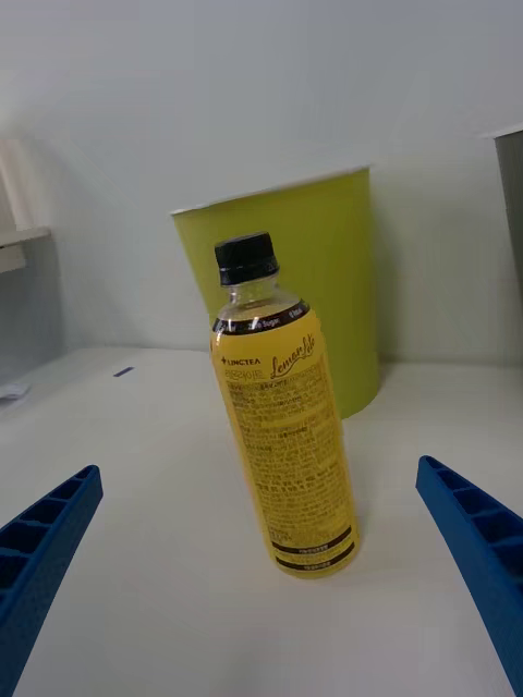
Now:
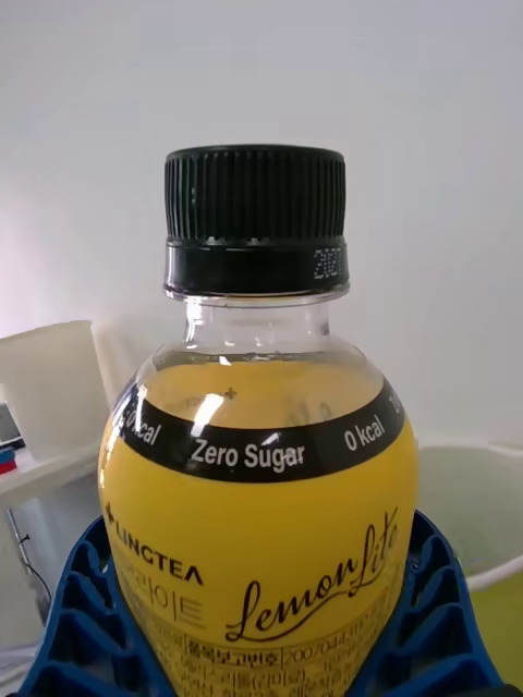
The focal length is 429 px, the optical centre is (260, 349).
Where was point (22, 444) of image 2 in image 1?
out of view
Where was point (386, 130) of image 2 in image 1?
out of view
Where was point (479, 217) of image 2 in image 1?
out of view
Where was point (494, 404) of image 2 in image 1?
[341, 140]
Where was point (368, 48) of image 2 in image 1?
out of view
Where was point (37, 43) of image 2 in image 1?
out of view
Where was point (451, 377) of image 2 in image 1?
[313, 120]
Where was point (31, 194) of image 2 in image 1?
out of view
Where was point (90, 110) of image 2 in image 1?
out of view
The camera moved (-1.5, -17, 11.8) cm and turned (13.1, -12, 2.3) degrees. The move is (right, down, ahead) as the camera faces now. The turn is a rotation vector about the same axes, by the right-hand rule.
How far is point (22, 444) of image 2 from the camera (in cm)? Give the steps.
In image 1: out of view, so can't triangulate
Depth by eye ≈ 82.8 cm
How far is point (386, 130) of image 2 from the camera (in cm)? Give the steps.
In image 1: out of view, so can't triangulate
Depth by eye ≈ 35.4 cm
